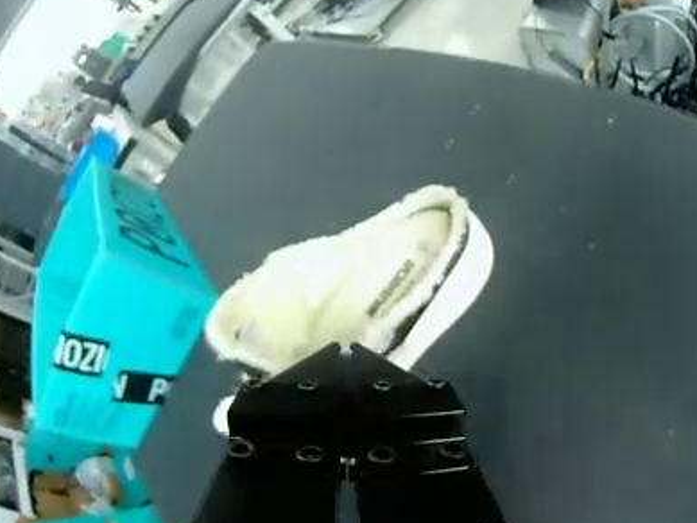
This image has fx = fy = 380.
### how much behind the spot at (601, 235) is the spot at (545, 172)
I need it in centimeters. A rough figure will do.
4

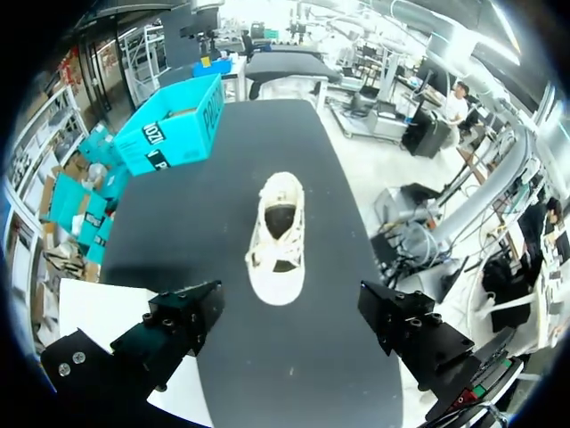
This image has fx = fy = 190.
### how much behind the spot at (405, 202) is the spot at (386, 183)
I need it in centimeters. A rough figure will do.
54

